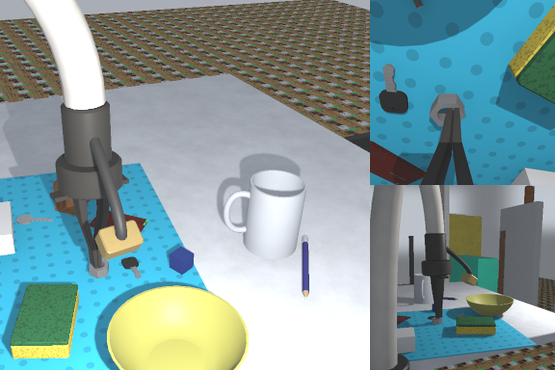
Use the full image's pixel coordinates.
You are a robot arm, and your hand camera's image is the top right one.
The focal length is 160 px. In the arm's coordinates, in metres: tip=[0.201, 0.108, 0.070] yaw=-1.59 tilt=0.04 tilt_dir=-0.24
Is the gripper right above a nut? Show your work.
Nut: pixel (445, 102)
Where the gripper would land: (455, 102)
Gap right in the image ≈ -0.006 m
Gap up in the image ≈ 0.009 m
Image right, in the arm's axes = (cos(yaw), sin(yaw)) = (cos(-1.59), sin(-1.59)) = (-0.019, -1.000)
Image up, in the arm's axes = (-sin(yaw), cos(yaw)) = (1.000, -0.019)
Move = gap right · image right + gap up · image up = -0.006 · (-0.019, -1.000) + 0.009 · (1.000, -0.019) = (0.009, 0.006) m
New position = tip + move = (0.201, 0.108) + (0.009, 0.006) = (0.210, 0.114) m
Length of the move = √(0.009² + 0.006²) = 0.011 m
Lined up (within 0.02 m)? 0.011 < 0.02, so yes
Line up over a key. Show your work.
Key: pixel (391, 94)
Where the gripper would land: (455, 102)
Gap right in the image ≈ -0.051 m
Gap up in the image ≈ 0.012 m
Image right, in the arm's axes = (cos(yaw), sin(yaw)) = (cos(-1.59), sin(-1.59)) = (-0.019, -1.000)
Image up, in the arm's axes = (-sin(yaw), cos(yaw)) = (1.000, -0.019)
Move = gap right · image right + gap up · image up = -0.051 · (-0.019, -1.000) + 0.012 · (1.000, -0.019) = (0.013, 0.051) m
New position = tip + move = (0.201, 0.108) + (0.013, 0.051) = (0.214, 0.159) m
Length of the move = √(0.013² + 0.051²) = 0.053 m
Lined up before moving (within 0.02 m)? 0.053 ≥ 0.02, so no
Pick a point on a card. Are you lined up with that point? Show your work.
Card: pixel (385, 164)
Where the gripper would land: (455, 102)
Gap right in the image ≈ -0.089 m
Gap up in the image ≈ -0.093 m
Image right, in the arm's axes = (cos(yaw), sin(yaw)) = (cos(-1.59), sin(-1.59)) = (-0.019, -1.000)
Image up, in the arm's axes = (-sin(yaw), cos(yaw)) = (1.000, -0.019)
Move = gap right · image right + gap up · image up = -0.089 · (-0.019, -1.000) + (-0.093) · (1.000, -0.019) = (-0.091, 0.091) m
New position = tip + move = (0.201, 0.108) + (-0.091, 0.091) = (0.110, 0.199) m
Length of the move = √((-0.091)² + 0.091²) = 0.129 m
Lined up (within 0.02 m)? 0.129 ≥ 0.02, so no
